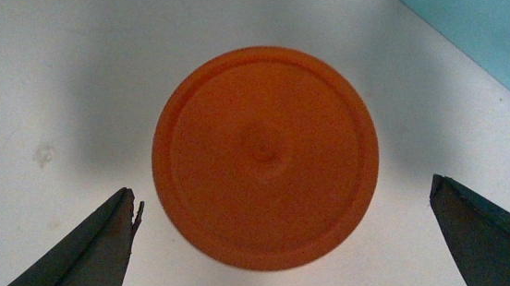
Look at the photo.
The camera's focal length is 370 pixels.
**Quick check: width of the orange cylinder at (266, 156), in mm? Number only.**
45

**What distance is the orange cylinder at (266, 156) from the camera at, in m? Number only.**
0.074

